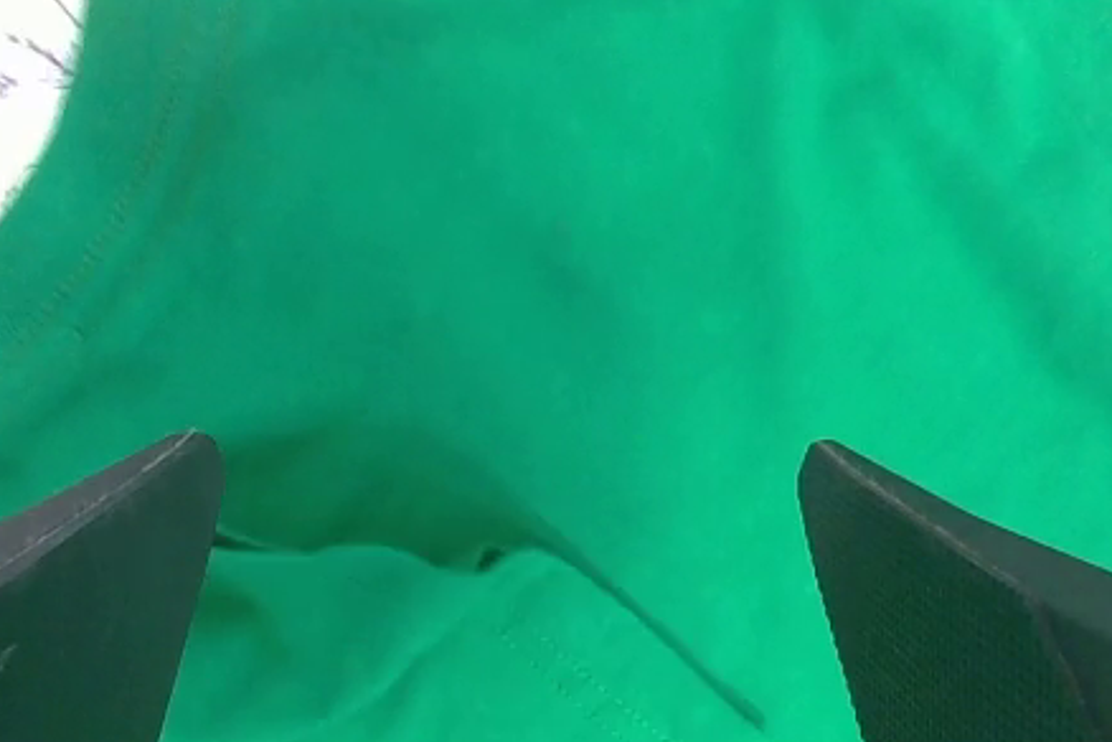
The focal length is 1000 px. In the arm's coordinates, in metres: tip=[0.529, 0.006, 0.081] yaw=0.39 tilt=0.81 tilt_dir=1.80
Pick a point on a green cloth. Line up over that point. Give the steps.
Green cloth: at (737, 92)
Where the gripper would land: (458, 405)
Gap right in the picture: about 0.059 m
Gap up in the picture: about 0.065 m
Picture right, in the arm's axes = (cos(yaw), sin(yaw)) = (cos(0.39), sin(0.39)) = (0.925, 0.380)
Picture up, in the arm's axes = (-sin(yaw), cos(yaw)) = (-0.380, 0.925)
Move = gap right * picture right + gap up * picture up = 0.059 * (0.925, 0.380) + 0.065 * (-0.380, 0.925) = (0.030, 0.083) m
Goal = tip + move = (0.529, 0.006) + (0.030, 0.083) = (0.559, 0.089) m
Length of the move = sqrt(0.030^2 + 0.083^2) = 0.088 m
Lined up to begin with (within 0.02 m)? 0.088 >= 0.02, so no
